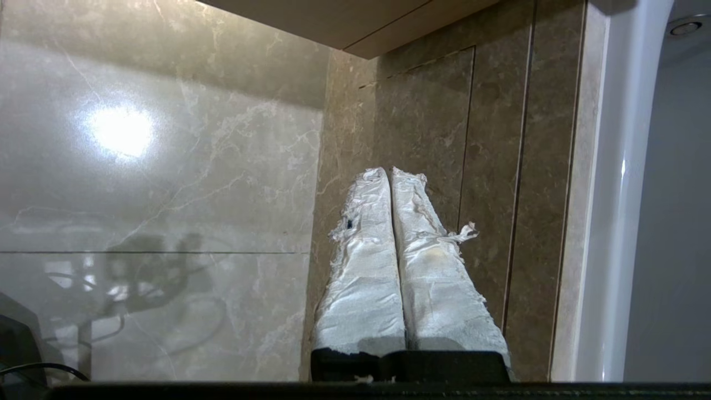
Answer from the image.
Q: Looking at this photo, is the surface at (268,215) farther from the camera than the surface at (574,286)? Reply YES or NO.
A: YES
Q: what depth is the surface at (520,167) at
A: Roughly 0.410 m
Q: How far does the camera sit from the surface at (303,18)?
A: Roughly 0.514 m
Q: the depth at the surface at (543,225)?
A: Roughly 0.383 m
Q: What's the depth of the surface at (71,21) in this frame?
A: Roughly 0.555 m
